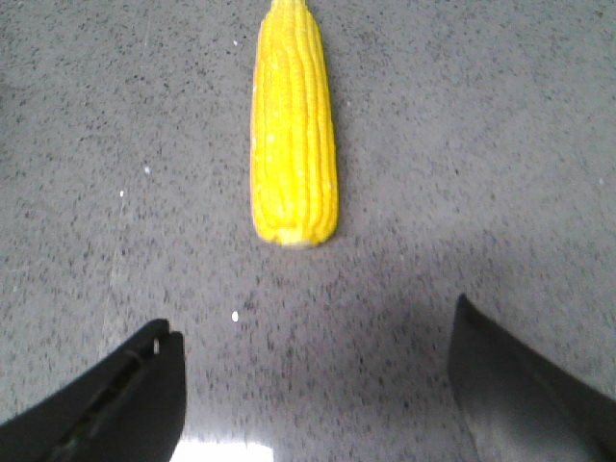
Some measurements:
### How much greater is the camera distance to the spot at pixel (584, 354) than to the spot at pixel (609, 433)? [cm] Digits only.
21.4

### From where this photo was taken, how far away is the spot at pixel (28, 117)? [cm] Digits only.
31.7

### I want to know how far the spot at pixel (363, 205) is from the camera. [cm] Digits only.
30.5

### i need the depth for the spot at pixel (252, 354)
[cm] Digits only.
27.4

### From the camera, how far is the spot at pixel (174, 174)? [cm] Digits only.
30.7

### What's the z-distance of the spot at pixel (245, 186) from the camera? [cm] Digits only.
30.7

